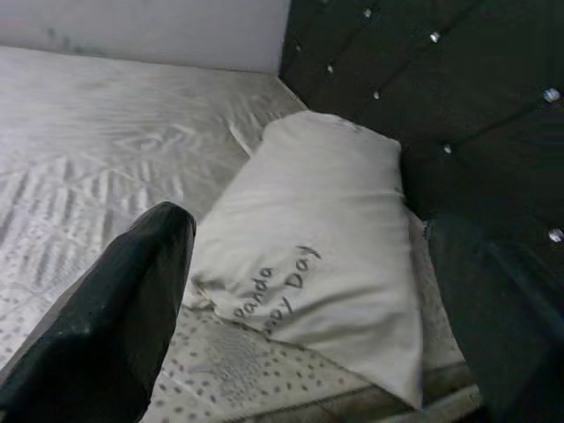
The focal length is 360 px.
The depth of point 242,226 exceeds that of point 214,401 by 0.094 m.
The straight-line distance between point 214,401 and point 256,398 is 0.050 m.
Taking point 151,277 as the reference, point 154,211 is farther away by 0.021 m.
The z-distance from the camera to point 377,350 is 0.470 m.
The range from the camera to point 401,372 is 0.457 m.
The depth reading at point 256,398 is 0.433 m.
